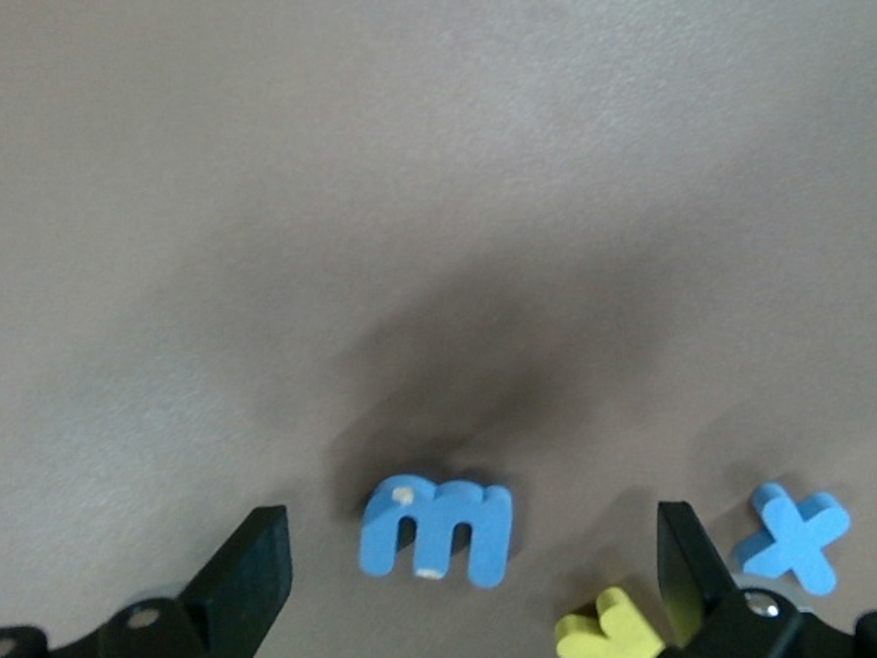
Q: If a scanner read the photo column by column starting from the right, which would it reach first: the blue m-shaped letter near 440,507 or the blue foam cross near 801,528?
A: the blue foam cross
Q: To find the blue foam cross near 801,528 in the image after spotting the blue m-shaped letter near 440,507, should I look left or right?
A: right
